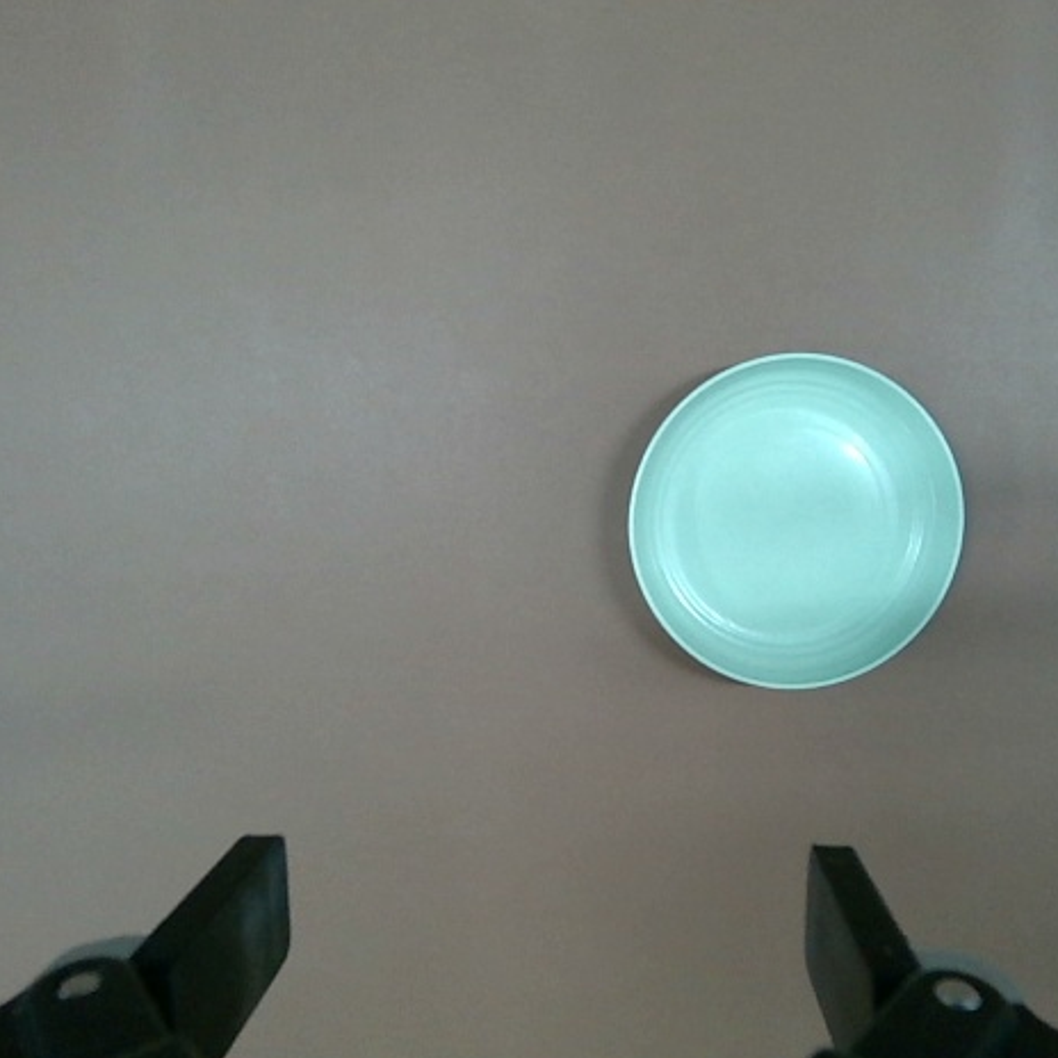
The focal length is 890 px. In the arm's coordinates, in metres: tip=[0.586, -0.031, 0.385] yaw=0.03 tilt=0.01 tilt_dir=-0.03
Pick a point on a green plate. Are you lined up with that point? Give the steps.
Green plate: pixel (799, 521)
Where the gripper would land: (584, 598)
Gap right in the image ≈ 0.133 m
Gap up in the image ≈ 0.046 m
Image right, in the arm's axes = (cos(yaw), sin(yaw)) = (cos(0.03), sin(0.03)) = (1.000, 0.030)
Image up, in the arm's axes = (-sin(yaw), cos(yaw)) = (-0.030, 1.000)
Move = gap right × image right + gap up × image up = 0.133 × (1.000, 0.030) + 0.046 × (-0.030, 1.000) = (0.132, 0.050) m
Goal = tip + move = (0.586, -0.031) + (0.132, 0.050) = (0.718, 0.019) m
Distance to move = √(0.132² + 0.050²) = 0.141 m
Lined up (within 0.02 m)? 0.141 ≥ 0.02, so no
